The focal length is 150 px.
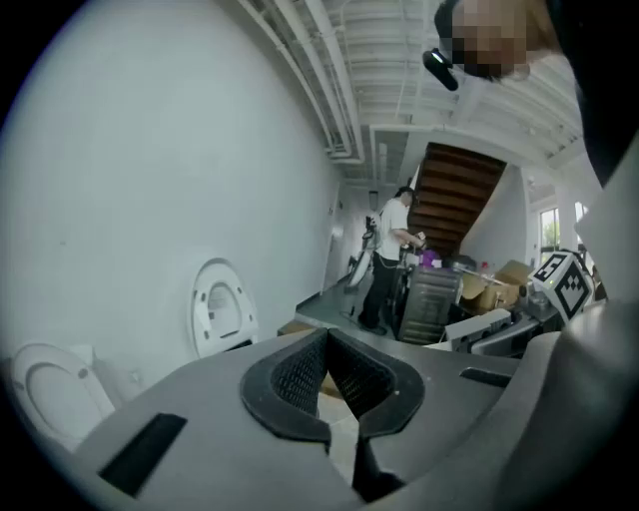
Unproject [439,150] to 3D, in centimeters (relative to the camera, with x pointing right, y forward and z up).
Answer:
(154.3, 145.6, 138.1)

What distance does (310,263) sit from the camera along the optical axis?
6.599ft

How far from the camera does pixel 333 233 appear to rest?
2.699 meters

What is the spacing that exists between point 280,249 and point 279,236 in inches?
4.86

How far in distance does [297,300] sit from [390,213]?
1.469 metres

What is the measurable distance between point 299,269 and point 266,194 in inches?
37.13

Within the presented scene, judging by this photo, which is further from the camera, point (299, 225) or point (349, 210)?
point (349, 210)

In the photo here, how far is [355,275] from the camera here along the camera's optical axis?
1585 millimetres

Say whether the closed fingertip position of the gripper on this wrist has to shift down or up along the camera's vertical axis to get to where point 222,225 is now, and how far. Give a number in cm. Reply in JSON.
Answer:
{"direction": "up", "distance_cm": 23.1}

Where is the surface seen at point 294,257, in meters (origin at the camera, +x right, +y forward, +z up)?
(-0.311, 1.627, -0.036)

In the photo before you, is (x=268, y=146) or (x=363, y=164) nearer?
(x=268, y=146)

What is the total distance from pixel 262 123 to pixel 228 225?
79.7cm

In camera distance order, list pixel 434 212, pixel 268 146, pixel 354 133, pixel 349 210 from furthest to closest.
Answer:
pixel 349 210 > pixel 434 212 > pixel 354 133 > pixel 268 146

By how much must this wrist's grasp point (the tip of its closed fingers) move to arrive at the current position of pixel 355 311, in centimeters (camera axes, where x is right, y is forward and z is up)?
(46.9, 195.6, -76.9)

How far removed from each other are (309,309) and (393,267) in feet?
3.959

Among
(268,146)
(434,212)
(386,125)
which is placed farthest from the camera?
(434,212)

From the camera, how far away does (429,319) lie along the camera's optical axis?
4.275 ft

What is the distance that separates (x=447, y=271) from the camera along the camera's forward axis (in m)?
1.227

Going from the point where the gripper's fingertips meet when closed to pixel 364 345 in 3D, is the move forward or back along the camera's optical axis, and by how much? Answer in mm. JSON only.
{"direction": "back", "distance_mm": 30}

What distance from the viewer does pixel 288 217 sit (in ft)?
4.643

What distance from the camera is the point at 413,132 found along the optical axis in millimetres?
1381

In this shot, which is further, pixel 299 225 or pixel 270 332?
pixel 299 225

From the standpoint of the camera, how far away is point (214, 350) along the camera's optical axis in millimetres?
581

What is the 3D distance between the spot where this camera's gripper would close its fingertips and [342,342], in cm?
2.3

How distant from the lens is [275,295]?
4.563ft

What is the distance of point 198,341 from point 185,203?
66.9cm

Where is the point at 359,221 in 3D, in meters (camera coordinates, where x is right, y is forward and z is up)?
(1.088, 4.290, 0.985)
